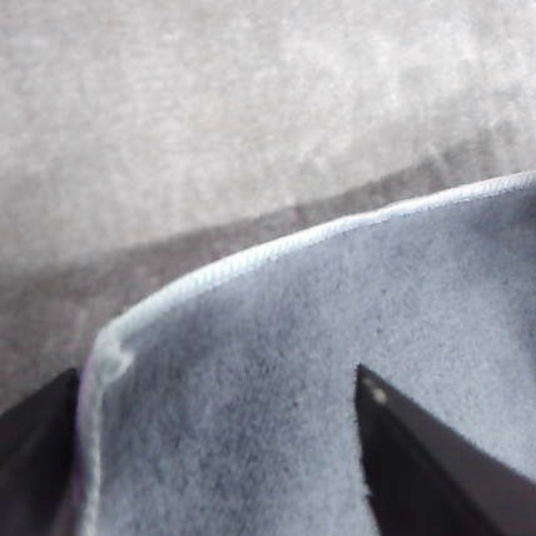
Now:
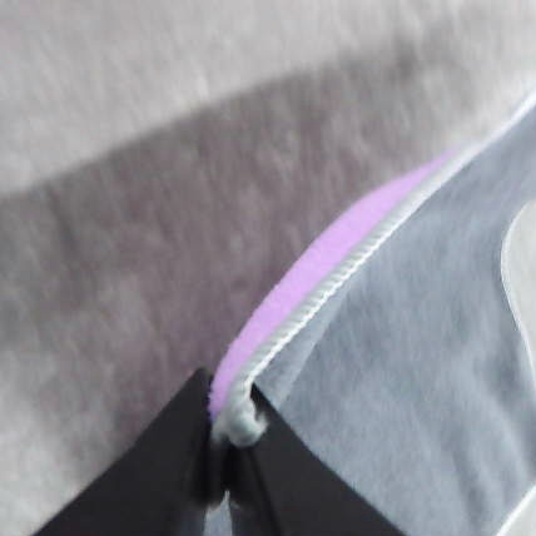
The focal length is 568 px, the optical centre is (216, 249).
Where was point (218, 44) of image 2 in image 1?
[311, 174]
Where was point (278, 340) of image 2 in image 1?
moved
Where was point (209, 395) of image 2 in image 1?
on the gripper
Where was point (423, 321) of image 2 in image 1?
hidden
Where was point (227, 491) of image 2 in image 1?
on the gripper
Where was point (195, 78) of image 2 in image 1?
[284, 212]
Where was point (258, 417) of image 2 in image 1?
on the gripper
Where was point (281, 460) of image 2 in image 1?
on the gripper
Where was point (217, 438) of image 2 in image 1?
on the gripper
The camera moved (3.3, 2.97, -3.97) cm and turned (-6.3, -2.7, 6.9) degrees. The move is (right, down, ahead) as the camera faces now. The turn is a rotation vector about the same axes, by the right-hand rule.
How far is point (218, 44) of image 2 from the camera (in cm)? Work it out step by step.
In image 1: (311, 174)
Lens distortion: small
Without the rotation = (311, 174) rotated by (6.3, 2.7, -6.9) degrees = (327, 95)
Parallax in x = 327 − 218 = 109 px
Pixels from centre = 327 − 216 = 111 px
Depth = (focal length × move right − pixels from centre × move ahead) ÷ parallax = (568 × 3.3 − 111 × (-3.97)) ÷ 109 = (1874.4 − (-440.67)) ÷ 109 = 2315.07 ÷ 109 = 21.2 cm
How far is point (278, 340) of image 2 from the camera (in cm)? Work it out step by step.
In image 1: it moved, so can't triangulate
Estimated depth ≈ 10.6 cm
